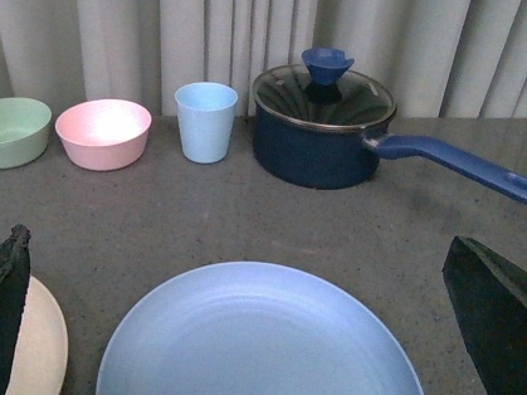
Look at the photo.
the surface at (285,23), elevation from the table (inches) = 5.5
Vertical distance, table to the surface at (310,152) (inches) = 2.0
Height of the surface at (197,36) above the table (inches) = 4.7
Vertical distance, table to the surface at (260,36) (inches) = 4.8
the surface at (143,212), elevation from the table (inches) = 0.0
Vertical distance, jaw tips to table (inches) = 10.9
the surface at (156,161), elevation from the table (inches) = 0.0
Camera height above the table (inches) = 13.7
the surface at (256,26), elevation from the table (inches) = 5.3
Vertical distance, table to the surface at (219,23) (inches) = 5.5
